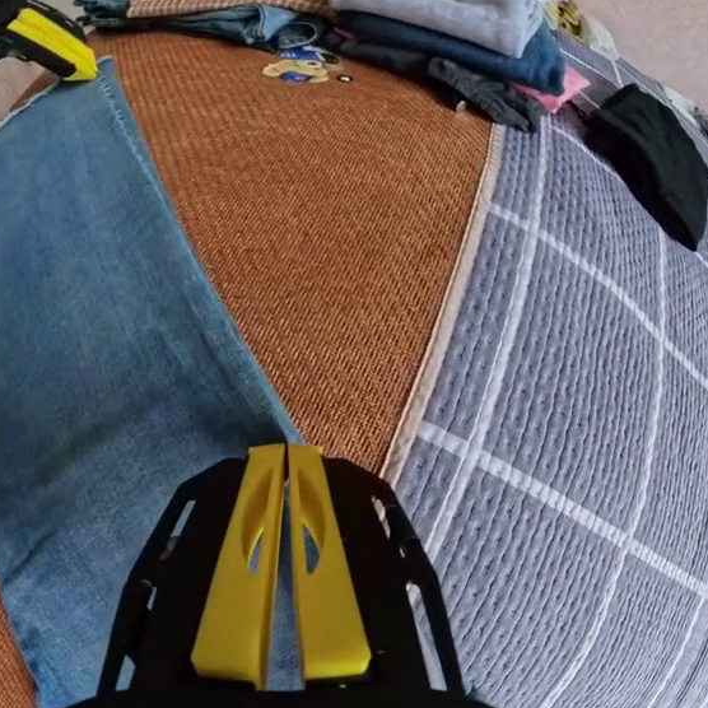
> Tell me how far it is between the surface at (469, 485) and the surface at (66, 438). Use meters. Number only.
0.182
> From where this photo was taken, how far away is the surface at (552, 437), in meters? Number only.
0.155
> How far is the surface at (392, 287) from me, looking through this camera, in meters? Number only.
0.163
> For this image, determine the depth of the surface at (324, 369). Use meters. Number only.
0.151
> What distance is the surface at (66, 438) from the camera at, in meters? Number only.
0.124
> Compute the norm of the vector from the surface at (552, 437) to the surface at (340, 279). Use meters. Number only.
0.121
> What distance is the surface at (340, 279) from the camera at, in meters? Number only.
0.161
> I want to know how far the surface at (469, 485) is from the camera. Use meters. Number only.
0.146
